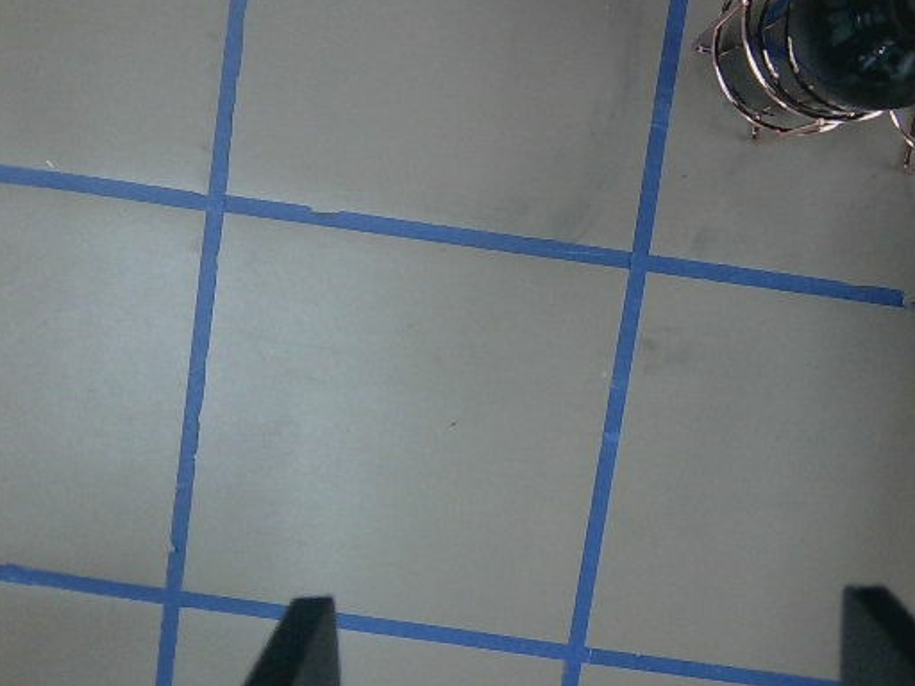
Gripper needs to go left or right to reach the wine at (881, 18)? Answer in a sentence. Relative to the end effector, the wine at (881, 18) falls on the right.
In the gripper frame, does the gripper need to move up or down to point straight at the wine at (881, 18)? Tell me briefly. Shift up.
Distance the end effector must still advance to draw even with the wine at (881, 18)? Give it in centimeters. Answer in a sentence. Along where the gripper points, the separation between its tips and the wine at (881, 18) is 14.1 centimeters.
